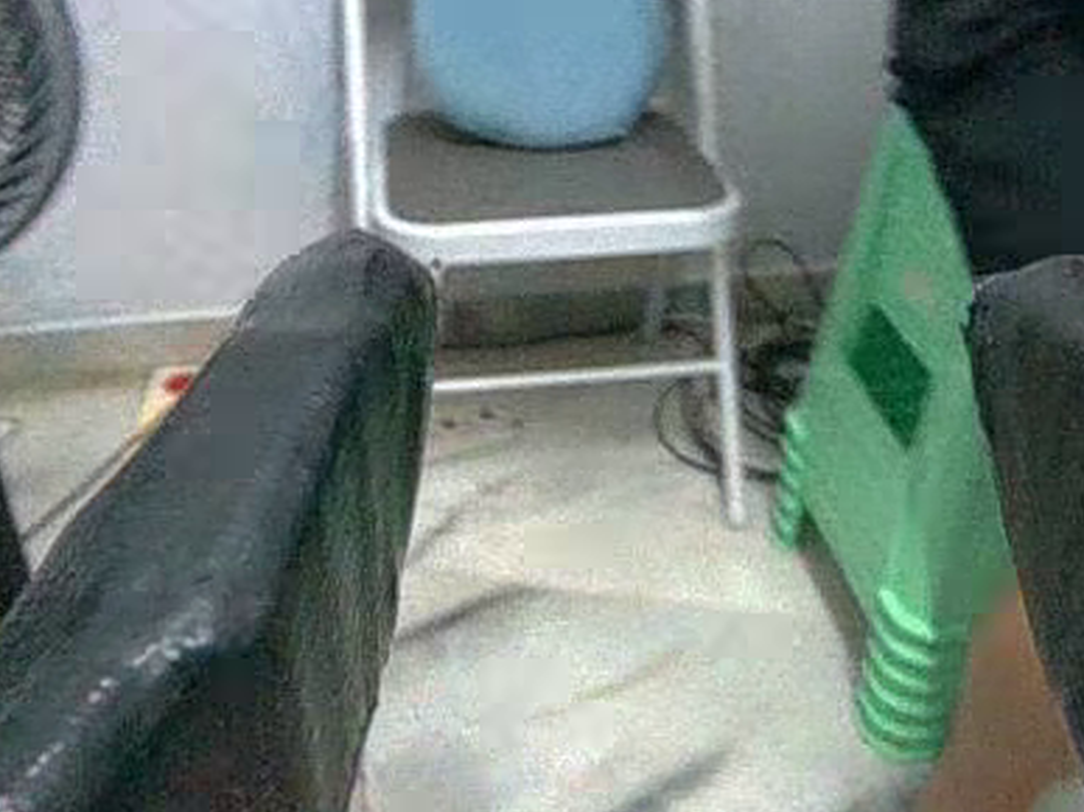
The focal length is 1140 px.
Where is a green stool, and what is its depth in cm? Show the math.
Location: (883, 449)
Opposite edges: (848, 232), (921, 759)
Size in the image = √((921 − 848)² + (759 − 232)²) = 532 px
Real size ≈ 45.8 cm
Distance from the camera = focal length × real size ÷ size in the image = 1140 × 45.8 ÷ 532 = 98.1 cm
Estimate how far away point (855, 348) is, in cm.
100.7
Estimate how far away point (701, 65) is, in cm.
126.3
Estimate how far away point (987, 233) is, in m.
0.733
